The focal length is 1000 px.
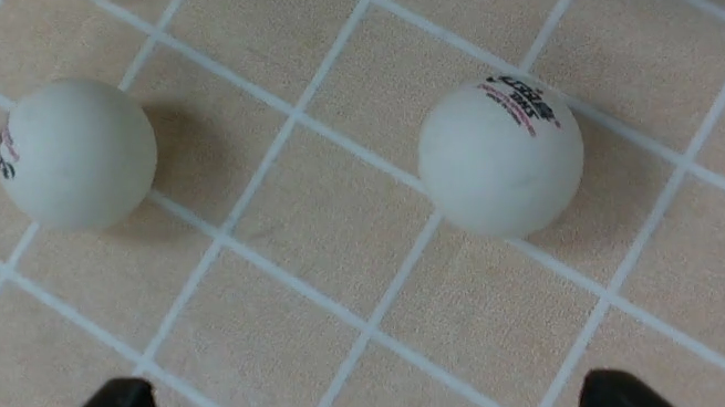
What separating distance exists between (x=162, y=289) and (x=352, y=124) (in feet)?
0.23

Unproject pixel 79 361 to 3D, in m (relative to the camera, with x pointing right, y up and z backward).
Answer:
(-0.078, -0.043, -0.274)

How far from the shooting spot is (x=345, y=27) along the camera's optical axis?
28.0cm

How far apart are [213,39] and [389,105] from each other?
0.05 metres

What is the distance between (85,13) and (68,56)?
14 mm

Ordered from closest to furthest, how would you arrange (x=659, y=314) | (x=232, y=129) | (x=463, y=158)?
1. (x=463, y=158)
2. (x=659, y=314)
3. (x=232, y=129)

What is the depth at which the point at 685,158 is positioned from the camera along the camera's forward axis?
0.26 m

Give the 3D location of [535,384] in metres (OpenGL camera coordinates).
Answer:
(0.044, -0.046, -0.259)

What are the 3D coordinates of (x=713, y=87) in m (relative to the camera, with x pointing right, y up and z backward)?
(0.092, 0.030, -0.266)

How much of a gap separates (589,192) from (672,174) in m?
0.02

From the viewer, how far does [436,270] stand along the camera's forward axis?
0.27 metres

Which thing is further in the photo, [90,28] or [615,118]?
[90,28]

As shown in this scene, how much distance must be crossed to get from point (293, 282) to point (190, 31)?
7.8cm

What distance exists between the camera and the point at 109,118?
24.8 centimetres

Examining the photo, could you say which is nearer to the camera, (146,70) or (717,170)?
(717,170)

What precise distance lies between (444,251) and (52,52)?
0.13 metres

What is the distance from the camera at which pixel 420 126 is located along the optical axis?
0.27 meters

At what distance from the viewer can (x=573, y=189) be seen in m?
0.24

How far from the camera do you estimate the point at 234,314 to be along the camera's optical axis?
0.27 meters

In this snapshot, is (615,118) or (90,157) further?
(615,118)

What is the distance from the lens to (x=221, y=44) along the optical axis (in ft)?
0.93

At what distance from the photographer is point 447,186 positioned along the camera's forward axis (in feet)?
0.78

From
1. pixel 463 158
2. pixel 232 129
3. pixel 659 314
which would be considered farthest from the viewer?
pixel 232 129
